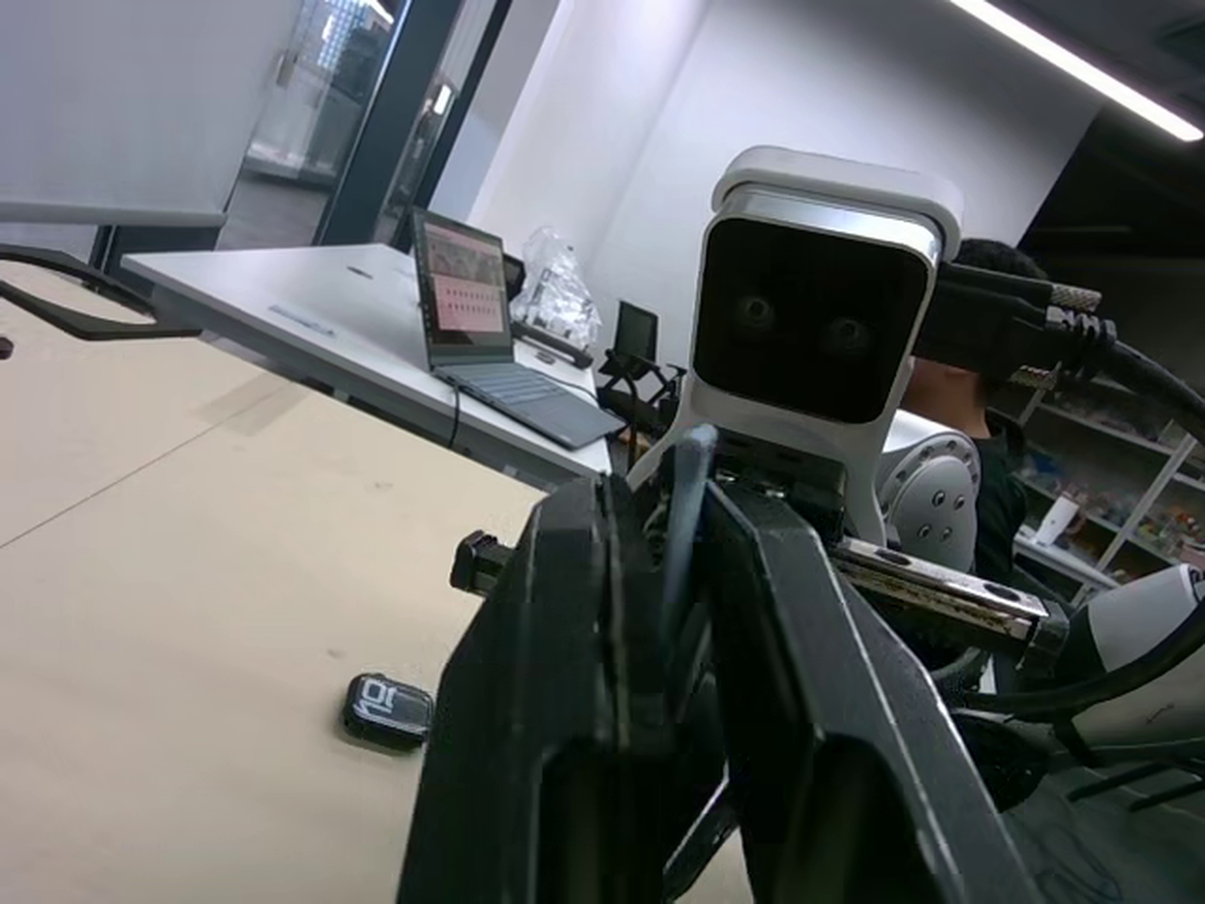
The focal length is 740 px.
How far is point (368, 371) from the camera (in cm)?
94.4
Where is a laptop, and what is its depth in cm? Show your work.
Position in the image: (458, 258)
Endpoints: (414, 229), (558, 443)
Span in pixels = √((558 - 414)² + (443 - 229)²) = 258 px
Actual span ≈ 37.5 cm
Depth = focal length × actual span / span in pixels = 740 × 37.5 / 258 = 107.6 cm
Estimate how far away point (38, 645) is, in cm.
27.9
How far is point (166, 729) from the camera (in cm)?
27.0
